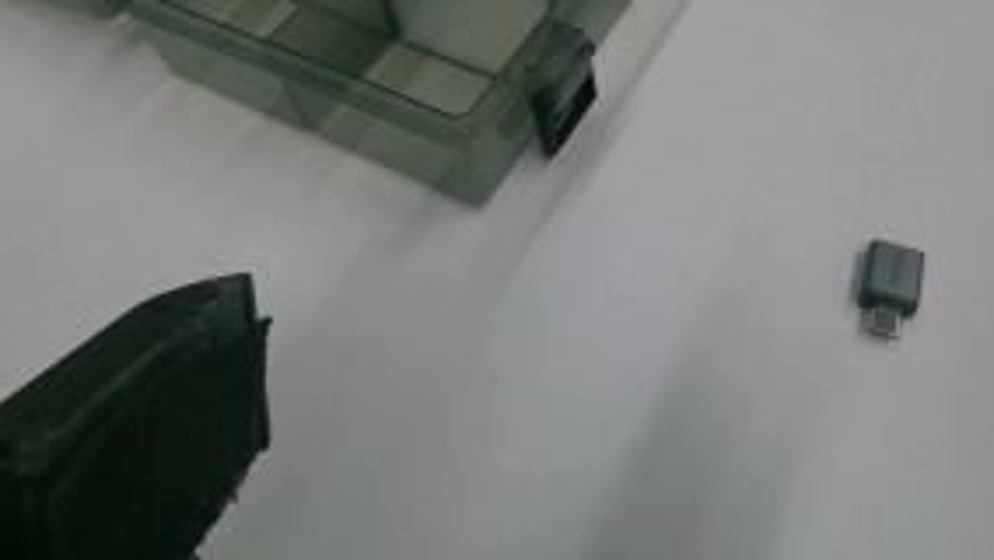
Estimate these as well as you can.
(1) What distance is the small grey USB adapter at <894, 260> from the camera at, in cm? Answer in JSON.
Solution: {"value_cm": 20.4}
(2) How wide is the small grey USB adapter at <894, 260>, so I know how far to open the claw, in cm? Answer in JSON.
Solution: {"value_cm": 1.4}
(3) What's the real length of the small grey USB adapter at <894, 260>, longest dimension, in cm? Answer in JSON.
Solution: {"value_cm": 2.4}
